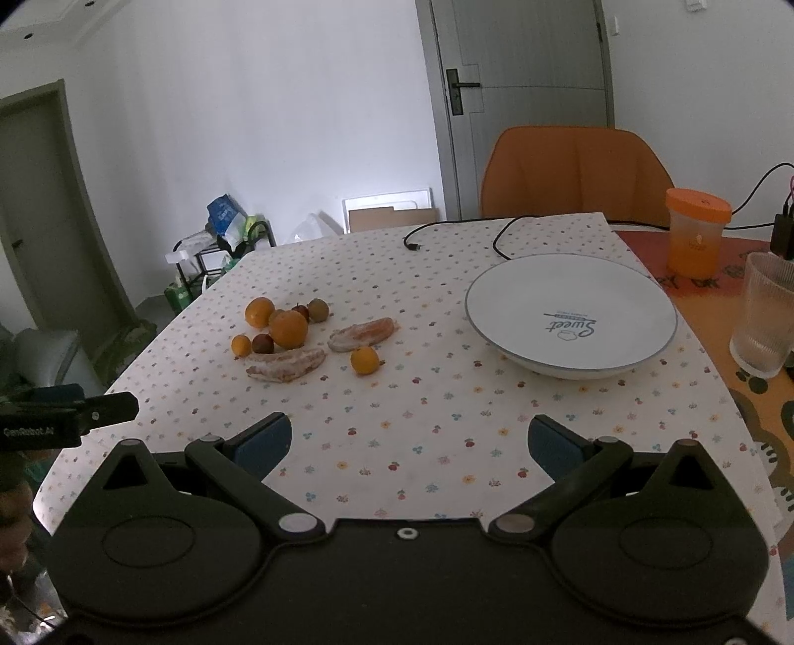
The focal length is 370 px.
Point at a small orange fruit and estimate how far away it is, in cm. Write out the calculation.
Pixel: (291, 328)
Endpoints: (273, 341), (305, 320)
Size in pixels = sqrt((305 - 273)^2 + (341 - 320)^2) = 38 px
Real size ≈ 4.1 cm
Depth = focal length * real size / size in pixels = 370 * 4.1 / 38 = 39.9 cm
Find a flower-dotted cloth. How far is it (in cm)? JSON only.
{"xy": [423, 437], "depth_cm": 26.4}
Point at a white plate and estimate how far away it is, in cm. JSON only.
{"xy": [566, 316], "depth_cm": 35.1}
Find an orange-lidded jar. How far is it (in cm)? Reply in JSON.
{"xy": [698, 216], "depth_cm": 33.8}
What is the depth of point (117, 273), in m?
2.249
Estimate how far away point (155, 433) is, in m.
0.299
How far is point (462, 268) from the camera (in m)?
0.484
